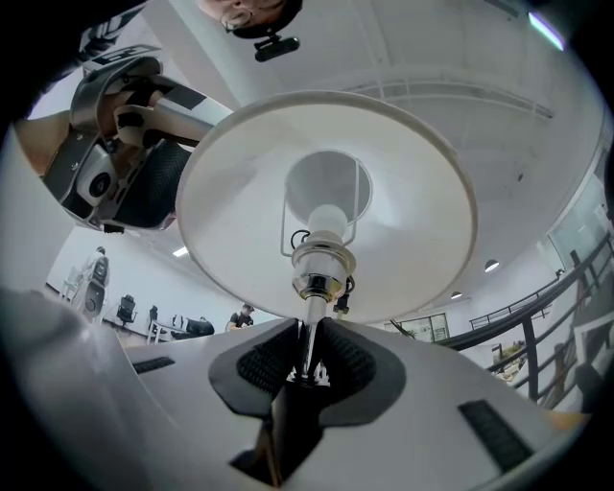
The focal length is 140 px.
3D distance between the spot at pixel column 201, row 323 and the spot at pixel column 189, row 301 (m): 5.46
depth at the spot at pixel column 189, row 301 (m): 4.85
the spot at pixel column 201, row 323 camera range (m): 1.25
